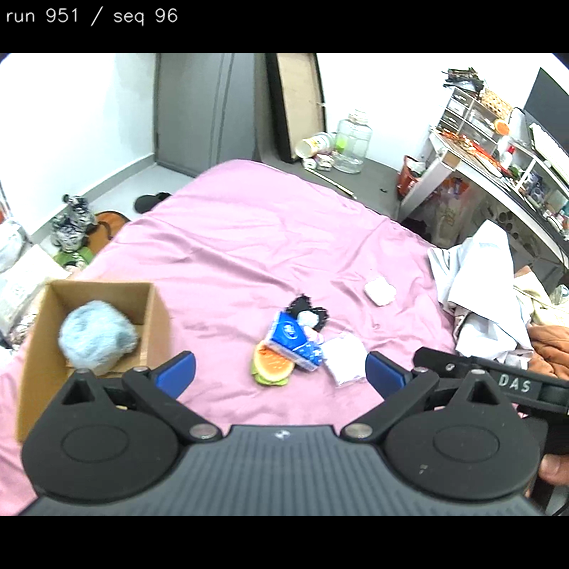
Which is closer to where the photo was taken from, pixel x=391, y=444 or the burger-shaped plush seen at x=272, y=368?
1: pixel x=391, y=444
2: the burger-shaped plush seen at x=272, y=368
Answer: 1
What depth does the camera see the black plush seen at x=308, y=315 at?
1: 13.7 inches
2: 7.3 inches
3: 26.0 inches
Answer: 1
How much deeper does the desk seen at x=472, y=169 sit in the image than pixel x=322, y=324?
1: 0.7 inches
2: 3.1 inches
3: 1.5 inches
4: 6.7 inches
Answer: 2
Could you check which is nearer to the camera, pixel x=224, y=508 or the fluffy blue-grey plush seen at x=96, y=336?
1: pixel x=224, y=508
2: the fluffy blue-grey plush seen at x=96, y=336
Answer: 1
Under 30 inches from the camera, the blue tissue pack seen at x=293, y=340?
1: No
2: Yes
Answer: 2
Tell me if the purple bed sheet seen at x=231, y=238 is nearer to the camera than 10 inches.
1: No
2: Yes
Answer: 1
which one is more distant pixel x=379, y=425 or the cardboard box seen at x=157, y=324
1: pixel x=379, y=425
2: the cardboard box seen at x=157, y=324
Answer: 2
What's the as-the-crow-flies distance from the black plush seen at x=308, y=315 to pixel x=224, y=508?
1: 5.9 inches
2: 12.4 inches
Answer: 2
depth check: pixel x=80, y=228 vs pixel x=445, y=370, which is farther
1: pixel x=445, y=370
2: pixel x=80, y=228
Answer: 2
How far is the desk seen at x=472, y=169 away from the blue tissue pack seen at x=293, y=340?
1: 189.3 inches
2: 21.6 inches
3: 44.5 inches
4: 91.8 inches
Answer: 2
